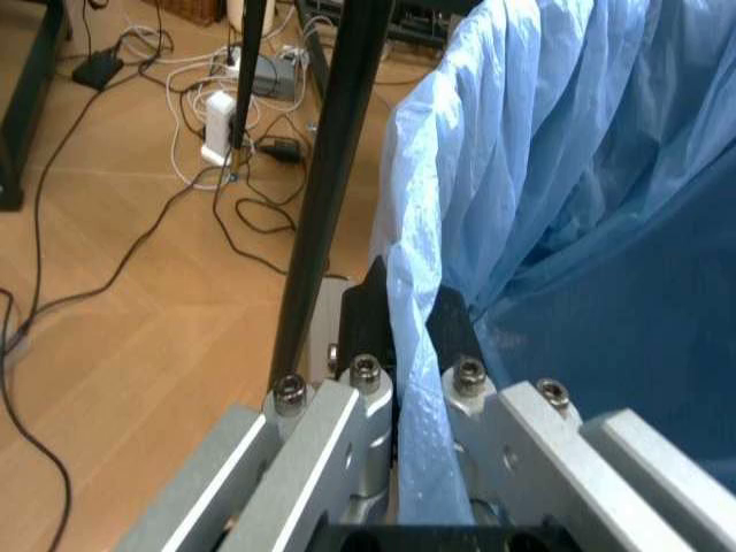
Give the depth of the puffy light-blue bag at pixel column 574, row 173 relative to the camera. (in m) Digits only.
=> 0.179
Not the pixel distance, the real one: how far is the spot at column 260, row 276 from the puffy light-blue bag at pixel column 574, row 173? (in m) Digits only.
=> 0.929
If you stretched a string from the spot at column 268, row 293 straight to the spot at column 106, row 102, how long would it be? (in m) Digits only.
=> 0.778
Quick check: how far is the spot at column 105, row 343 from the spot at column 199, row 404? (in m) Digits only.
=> 0.231
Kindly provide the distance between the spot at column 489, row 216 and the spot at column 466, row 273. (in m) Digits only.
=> 0.025
